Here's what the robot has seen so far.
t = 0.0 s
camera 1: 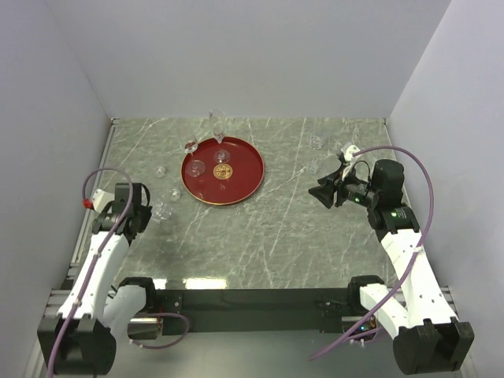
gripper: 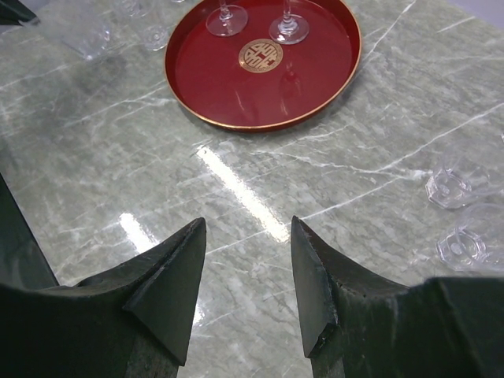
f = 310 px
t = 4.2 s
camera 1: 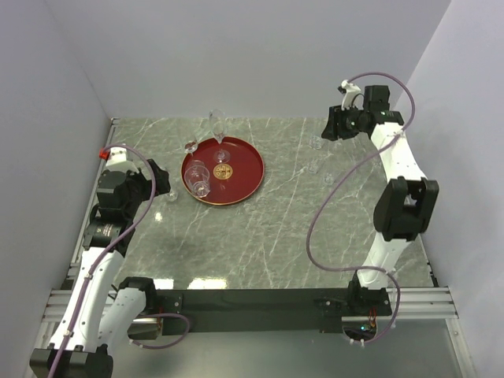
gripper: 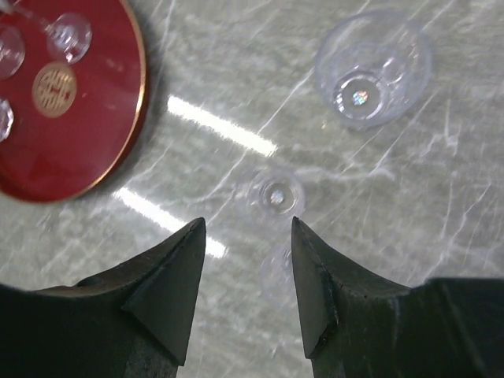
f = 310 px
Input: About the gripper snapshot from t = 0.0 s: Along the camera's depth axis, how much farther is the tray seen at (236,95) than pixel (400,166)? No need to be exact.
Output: 7 centimetres.
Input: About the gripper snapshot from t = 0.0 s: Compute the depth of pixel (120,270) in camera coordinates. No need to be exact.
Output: 8 centimetres.
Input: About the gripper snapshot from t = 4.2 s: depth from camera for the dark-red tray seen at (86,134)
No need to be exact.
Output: 39 centimetres.
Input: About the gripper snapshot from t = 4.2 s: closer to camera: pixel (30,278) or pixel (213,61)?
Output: Pixel (213,61).
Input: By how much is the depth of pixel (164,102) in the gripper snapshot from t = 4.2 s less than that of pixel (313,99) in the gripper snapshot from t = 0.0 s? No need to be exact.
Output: 8 centimetres.
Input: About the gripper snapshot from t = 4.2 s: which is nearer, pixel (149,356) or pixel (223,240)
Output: Pixel (149,356).
